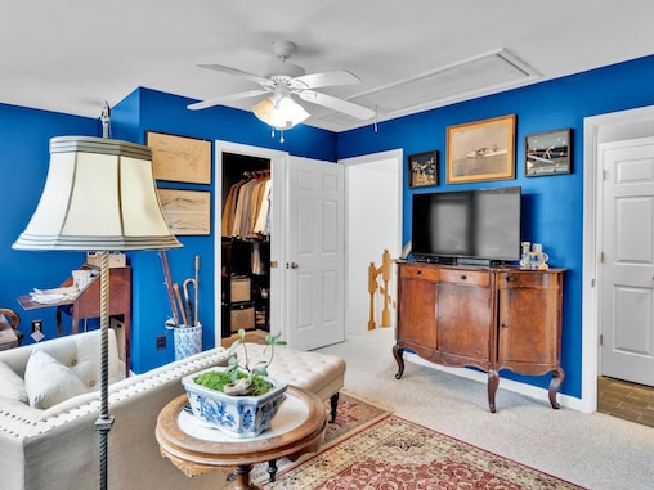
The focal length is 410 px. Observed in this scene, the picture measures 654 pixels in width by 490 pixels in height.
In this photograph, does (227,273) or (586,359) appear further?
(227,273)

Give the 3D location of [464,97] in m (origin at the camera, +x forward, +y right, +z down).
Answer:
(3.70, 1.22, -1.32)

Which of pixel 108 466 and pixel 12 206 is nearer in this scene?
pixel 108 466

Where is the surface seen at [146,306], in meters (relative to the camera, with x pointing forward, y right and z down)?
(3.47, -1.54, 0.53)

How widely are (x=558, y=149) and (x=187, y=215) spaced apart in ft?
10.2

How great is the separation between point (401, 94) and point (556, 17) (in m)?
1.47

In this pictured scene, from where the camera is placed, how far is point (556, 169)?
10.5ft

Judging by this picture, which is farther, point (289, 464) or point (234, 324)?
point (234, 324)

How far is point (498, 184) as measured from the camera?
3571 millimetres

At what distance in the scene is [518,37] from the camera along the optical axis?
2594 millimetres

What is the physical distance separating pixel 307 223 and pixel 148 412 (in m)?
3.25

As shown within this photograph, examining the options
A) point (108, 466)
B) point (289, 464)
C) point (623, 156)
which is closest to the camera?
point (108, 466)

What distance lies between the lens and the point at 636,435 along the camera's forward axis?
8.70 ft

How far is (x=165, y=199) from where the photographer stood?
352cm

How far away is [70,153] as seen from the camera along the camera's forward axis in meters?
1.08

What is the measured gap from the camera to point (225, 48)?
2.71 m

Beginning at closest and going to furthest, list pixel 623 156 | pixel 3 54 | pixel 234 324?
1. pixel 3 54
2. pixel 623 156
3. pixel 234 324

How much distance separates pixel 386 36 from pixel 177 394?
233 cm

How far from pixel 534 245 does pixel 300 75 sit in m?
2.21

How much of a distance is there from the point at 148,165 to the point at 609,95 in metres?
3.21

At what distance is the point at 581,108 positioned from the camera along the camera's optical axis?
311 cm

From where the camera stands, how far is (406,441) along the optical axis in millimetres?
2535

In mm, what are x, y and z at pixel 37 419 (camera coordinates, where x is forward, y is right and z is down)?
(1110, -793, 481)
